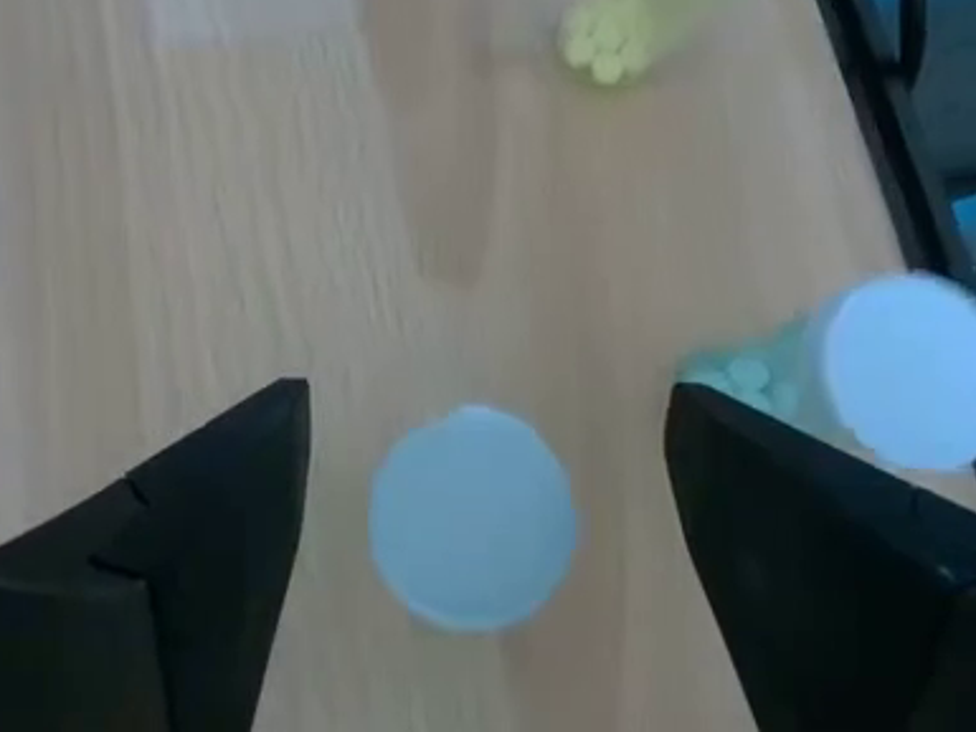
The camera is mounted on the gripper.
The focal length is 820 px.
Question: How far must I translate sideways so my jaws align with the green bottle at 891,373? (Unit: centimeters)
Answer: 5 cm to the right

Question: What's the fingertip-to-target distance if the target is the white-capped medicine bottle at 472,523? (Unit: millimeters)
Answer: 13 mm

